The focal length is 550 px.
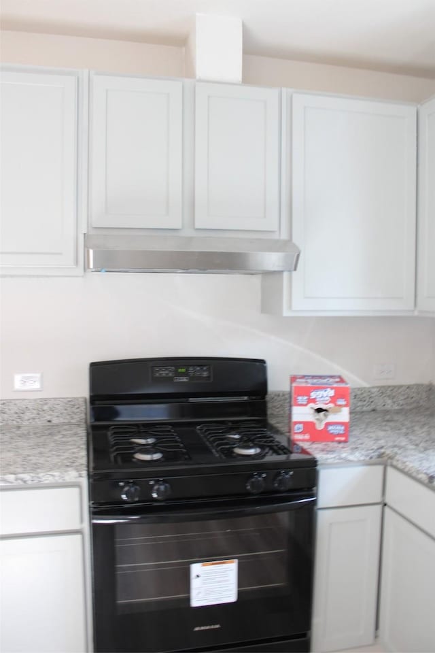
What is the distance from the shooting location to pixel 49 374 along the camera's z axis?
228cm

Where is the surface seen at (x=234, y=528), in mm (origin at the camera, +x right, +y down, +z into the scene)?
(57, 664, 1796)

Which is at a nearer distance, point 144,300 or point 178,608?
point 178,608

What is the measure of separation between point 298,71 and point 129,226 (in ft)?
3.79

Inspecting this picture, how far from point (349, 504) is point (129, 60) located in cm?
197

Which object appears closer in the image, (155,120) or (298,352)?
(155,120)

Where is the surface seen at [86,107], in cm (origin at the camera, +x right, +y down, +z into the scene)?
(-47, -79, 199)

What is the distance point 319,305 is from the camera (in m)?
2.19

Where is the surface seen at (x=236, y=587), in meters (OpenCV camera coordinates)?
(0.06, 0.87, 1.82)

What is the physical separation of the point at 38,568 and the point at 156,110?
1.63 m

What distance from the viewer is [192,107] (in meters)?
2.06

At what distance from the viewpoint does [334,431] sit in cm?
206

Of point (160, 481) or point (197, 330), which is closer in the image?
point (160, 481)

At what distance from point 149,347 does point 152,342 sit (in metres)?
0.03

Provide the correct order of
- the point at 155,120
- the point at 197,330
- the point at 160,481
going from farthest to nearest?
the point at 197,330
the point at 155,120
the point at 160,481

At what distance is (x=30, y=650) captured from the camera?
177 cm

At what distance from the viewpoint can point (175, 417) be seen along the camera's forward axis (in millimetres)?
2299

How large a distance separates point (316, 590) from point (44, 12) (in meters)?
2.33

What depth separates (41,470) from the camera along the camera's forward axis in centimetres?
171

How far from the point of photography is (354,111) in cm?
219

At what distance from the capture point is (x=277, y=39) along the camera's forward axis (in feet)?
7.44

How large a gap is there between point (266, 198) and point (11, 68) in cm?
102

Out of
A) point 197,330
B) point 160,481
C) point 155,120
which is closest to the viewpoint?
point 160,481
